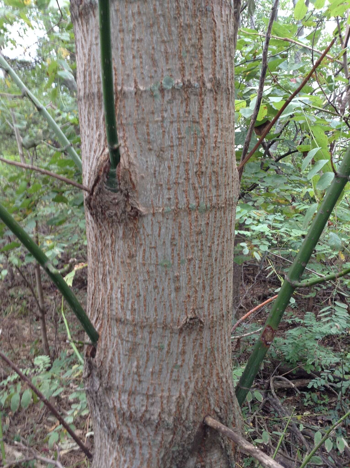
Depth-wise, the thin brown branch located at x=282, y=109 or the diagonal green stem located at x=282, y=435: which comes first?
The thin brown branch

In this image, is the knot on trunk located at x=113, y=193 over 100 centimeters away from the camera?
Nope

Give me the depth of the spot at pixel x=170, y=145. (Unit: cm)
47.4 centimeters

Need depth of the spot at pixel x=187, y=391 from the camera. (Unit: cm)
50.2 centimeters

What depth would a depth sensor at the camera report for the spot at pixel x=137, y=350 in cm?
49.6 centimeters

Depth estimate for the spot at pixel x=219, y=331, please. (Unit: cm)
52.8 centimeters

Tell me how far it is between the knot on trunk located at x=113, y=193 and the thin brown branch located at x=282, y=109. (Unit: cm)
29.9 centimeters

